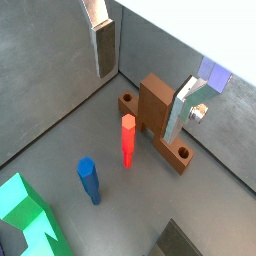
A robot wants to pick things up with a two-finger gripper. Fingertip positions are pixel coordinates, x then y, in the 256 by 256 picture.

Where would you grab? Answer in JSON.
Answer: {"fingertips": [[115, 136], [140, 138]]}

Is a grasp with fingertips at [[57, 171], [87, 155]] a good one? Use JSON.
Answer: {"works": false, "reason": "misses"}

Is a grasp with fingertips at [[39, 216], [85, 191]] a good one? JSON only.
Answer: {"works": false, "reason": "finger_hits_object"}

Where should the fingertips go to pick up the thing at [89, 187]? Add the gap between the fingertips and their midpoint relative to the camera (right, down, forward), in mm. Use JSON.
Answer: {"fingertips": [[74, 189], [104, 171]], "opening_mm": 45, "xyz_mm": [-50, 54, 221]}

